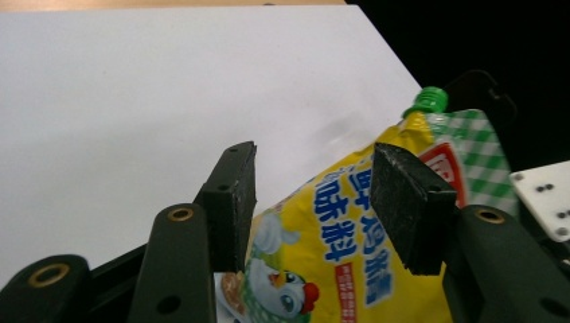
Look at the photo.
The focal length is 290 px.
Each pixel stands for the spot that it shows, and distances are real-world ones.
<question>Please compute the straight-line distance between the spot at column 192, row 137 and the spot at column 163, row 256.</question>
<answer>Around 233mm</answer>
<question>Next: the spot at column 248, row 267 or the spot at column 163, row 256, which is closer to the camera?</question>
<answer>The spot at column 163, row 256</answer>
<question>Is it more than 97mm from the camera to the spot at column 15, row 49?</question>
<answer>Yep</answer>
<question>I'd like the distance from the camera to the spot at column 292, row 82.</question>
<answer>Around 395mm</answer>
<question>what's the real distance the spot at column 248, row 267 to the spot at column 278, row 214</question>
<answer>Around 41mm</answer>
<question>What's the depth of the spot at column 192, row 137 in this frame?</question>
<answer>Around 279mm</answer>
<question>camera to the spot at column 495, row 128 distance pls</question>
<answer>Around 324mm</answer>
